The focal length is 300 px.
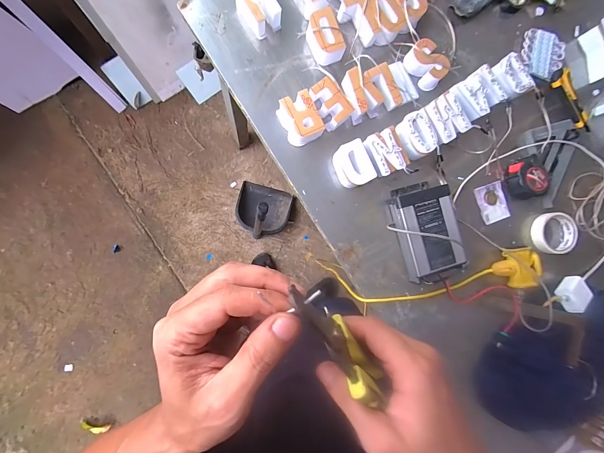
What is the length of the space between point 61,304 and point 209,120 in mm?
1013

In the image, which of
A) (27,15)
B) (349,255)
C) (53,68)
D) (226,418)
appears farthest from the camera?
(53,68)

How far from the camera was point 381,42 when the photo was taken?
0.624 m

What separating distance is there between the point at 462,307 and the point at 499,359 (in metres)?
0.133

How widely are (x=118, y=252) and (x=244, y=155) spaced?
2.269 feet

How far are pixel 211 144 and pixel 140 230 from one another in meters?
0.494

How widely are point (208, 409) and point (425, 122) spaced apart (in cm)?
61.2

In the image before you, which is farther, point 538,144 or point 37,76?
point 37,76

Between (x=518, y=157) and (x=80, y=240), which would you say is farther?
(x=80, y=240)

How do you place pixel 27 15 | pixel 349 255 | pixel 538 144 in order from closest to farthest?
pixel 349 255
pixel 538 144
pixel 27 15

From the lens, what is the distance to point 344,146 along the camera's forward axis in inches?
22.78

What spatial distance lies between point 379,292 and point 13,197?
4.990 feet

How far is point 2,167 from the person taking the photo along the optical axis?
4.022ft

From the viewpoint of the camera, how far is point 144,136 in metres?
1.311

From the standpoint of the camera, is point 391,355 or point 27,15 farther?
point 27,15

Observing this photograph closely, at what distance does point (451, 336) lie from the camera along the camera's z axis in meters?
0.633

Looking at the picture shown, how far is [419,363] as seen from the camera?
200mm

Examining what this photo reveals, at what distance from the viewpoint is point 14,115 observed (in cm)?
123.2

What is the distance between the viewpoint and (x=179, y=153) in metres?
1.325

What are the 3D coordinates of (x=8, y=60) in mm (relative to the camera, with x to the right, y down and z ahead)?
(-1119, -633, 1122)

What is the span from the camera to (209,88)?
1363mm

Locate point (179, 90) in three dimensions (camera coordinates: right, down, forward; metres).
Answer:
(-0.557, -0.616, 1.334)

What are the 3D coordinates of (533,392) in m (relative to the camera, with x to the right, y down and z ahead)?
(0.484, 0.347, 0.619)
